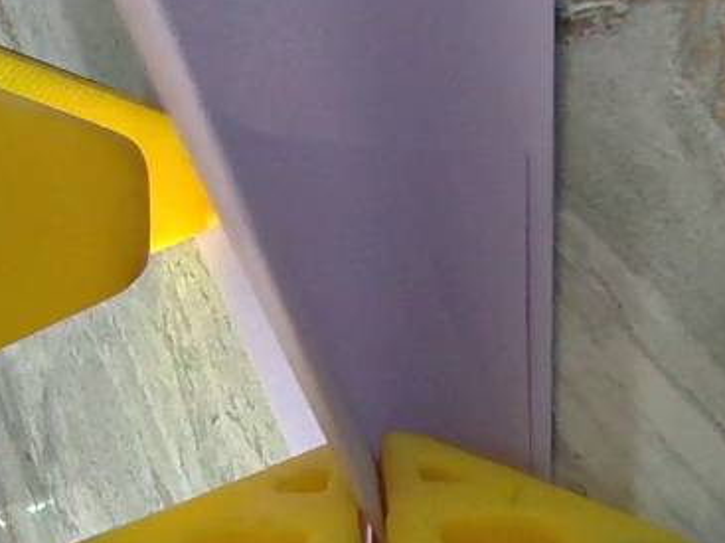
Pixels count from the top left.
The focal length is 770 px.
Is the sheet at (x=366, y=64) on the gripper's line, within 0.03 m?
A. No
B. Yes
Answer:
A.
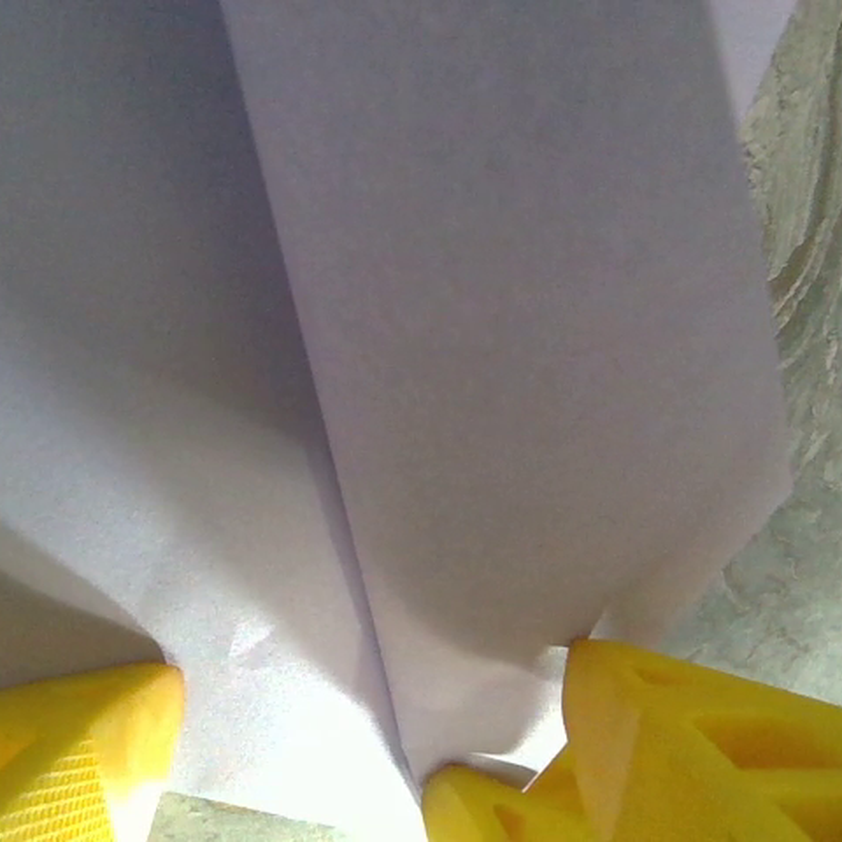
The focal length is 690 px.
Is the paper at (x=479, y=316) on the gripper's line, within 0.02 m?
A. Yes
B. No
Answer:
B.
